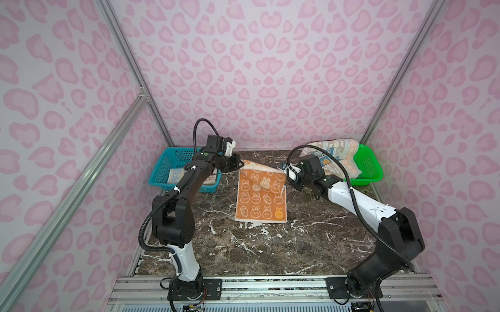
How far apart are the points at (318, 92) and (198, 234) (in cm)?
90.5
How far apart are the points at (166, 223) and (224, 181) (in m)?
0.579
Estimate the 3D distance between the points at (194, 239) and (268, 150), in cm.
65.5
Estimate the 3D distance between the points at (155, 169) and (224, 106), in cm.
49.0
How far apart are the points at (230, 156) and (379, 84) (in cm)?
81.0
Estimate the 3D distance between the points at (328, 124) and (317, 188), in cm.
62.9
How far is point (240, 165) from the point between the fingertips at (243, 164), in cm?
2.4
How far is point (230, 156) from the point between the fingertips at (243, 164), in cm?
10.5
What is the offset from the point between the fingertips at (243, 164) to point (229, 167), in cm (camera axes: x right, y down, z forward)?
-5.2, 1.4, -10.0
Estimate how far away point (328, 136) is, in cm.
119.9
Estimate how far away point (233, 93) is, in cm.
98.4
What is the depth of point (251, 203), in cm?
98.5
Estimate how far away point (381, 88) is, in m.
0.961
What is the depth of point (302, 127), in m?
1.146
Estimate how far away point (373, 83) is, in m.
0.950
